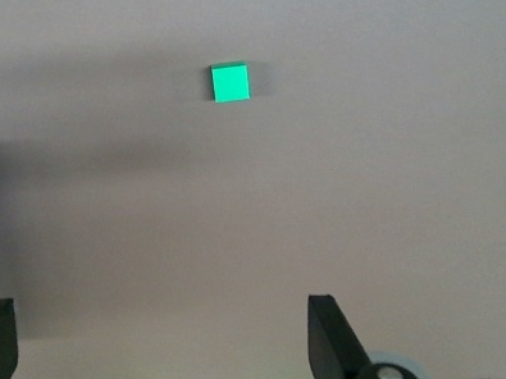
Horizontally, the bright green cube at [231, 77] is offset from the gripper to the right.
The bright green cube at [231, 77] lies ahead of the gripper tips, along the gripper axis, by 35 cm.
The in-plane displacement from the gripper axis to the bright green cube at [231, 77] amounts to 5 cm right and 7 cm up.
